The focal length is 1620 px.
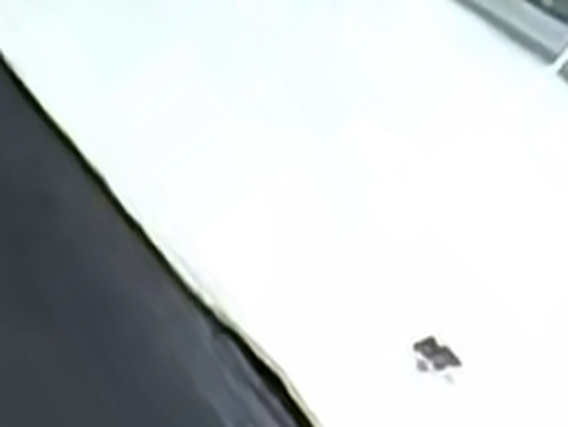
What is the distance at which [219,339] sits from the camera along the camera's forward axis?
0.879ft

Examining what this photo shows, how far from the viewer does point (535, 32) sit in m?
0.294

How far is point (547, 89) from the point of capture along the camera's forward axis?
29.1 cm

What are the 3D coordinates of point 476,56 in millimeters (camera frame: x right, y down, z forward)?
(35, -29, 293)

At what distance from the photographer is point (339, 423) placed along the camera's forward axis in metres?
0.260

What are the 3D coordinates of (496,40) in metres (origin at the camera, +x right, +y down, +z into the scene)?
(0.039, -0.032, 0.294)

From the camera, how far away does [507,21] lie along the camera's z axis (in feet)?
0.967

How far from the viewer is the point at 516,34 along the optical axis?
29.5 centimetres

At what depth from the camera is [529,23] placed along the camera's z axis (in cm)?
29.4

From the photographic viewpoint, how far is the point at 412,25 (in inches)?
11.63

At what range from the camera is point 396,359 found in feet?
0.896
